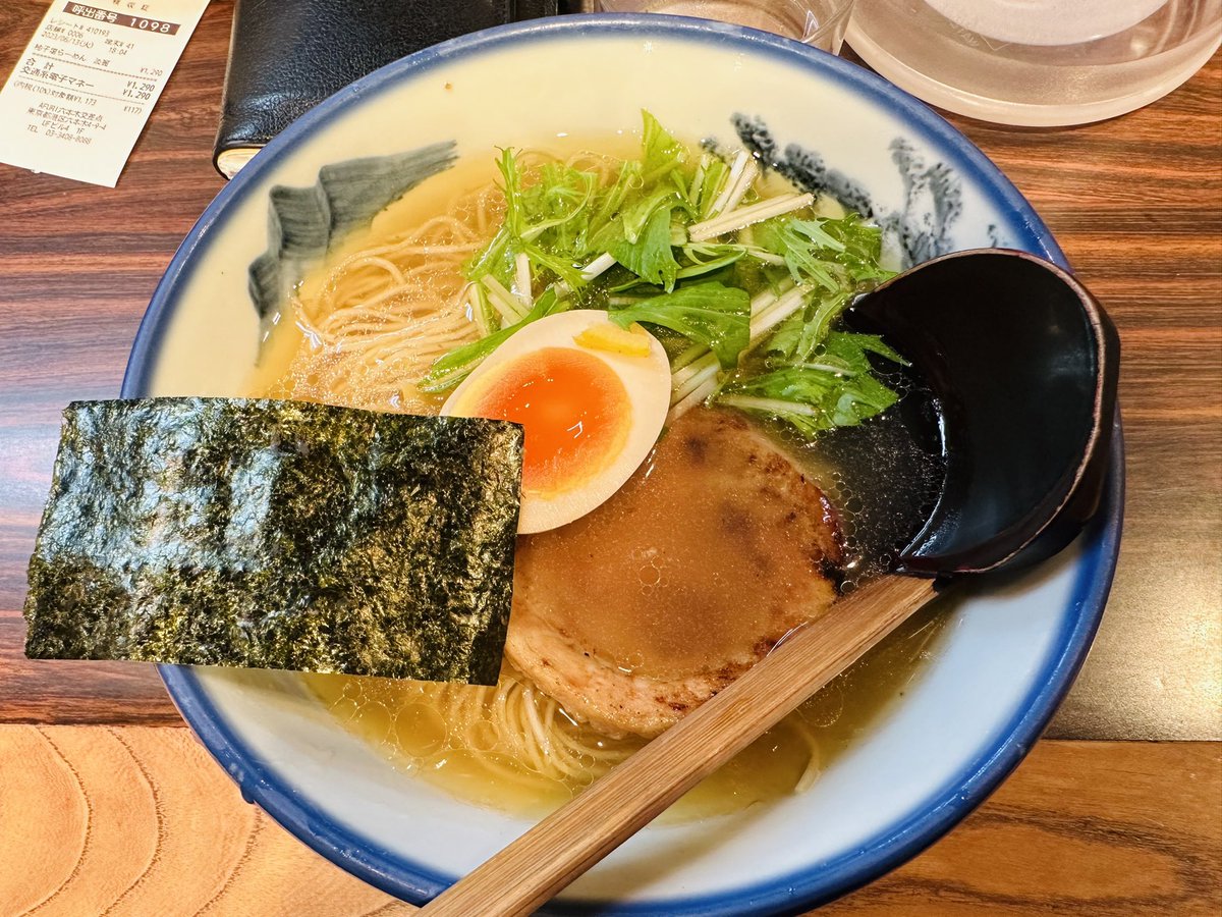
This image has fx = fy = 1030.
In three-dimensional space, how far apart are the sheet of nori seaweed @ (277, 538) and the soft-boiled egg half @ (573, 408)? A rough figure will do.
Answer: 69 mm
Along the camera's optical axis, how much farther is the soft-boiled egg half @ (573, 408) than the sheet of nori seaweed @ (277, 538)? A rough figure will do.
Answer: 39 mm
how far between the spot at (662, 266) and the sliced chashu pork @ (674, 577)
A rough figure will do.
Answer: 69 mm
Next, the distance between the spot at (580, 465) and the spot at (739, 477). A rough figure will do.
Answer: 36 mm
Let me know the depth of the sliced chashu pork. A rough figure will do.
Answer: 218 mm
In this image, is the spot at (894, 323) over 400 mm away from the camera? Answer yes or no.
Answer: No
